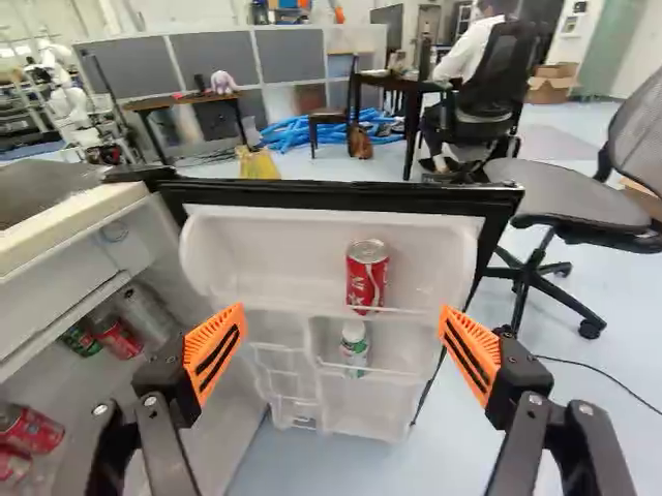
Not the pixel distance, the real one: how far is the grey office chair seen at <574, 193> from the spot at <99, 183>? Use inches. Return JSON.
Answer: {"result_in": 47.6}
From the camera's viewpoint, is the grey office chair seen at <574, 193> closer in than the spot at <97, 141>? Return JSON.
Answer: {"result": true}
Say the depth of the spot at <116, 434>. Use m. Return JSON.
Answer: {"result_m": 0.099}
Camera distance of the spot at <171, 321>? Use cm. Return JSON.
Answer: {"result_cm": 57.7}
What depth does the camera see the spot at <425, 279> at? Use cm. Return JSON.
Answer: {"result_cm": 34.3}
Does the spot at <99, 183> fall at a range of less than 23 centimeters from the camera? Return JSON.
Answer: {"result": false}
